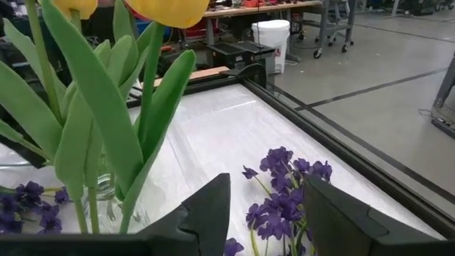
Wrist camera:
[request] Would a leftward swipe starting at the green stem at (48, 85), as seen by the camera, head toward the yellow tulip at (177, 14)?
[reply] No.
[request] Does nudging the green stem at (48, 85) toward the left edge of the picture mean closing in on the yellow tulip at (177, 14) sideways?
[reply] No.
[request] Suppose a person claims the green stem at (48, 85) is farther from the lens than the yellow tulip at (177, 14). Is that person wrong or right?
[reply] Right.
